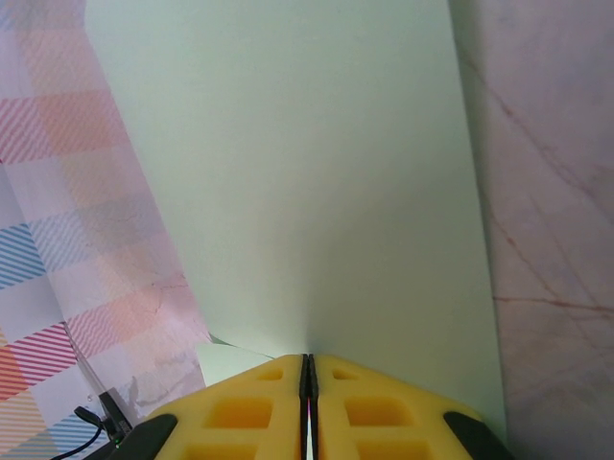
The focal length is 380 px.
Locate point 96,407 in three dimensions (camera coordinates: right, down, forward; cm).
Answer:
(-28.9, 24.8, 52.4)

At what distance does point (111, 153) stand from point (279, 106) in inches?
4.46

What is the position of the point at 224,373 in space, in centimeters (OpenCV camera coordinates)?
(-3.0, 5.4, 14.4)

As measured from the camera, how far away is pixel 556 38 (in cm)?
4.0

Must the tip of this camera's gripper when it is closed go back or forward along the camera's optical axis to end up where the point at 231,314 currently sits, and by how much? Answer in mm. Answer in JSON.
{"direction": "forward", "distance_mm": 29}

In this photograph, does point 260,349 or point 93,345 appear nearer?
point 260,349

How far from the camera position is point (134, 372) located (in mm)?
283

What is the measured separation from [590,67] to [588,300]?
0.027 m

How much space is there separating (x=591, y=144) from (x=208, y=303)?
0.385ft

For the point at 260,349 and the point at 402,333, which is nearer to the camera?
the point at 402,333

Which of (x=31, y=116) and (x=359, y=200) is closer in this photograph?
(x=359, y=200)

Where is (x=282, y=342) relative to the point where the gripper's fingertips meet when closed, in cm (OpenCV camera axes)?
(-0.7, -0.5, 1.0)

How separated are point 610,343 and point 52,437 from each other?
0.830m

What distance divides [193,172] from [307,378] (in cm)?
6.4

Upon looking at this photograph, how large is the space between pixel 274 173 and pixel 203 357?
0.105 meters

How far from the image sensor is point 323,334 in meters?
0.088

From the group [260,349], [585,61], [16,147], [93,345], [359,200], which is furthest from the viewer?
[93,345]

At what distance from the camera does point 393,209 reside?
62 mm

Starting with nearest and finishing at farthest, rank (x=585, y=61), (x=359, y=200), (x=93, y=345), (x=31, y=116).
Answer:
(x=585, y=61) → (x=359, y=200) → (x=31, y=116) → (x=93, y=345)

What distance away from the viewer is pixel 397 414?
6.8 centimetres

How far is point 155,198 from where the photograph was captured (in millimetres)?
137

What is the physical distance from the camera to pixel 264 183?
0.085 m

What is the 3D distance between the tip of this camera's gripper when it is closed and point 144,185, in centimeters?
9.3

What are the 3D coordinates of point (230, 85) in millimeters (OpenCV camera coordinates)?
(-16, -32, 82)

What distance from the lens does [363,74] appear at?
58 millimetres

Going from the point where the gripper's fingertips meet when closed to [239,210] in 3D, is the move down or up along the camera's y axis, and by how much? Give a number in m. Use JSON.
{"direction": "up", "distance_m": 0.040}

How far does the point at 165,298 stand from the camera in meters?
0.168
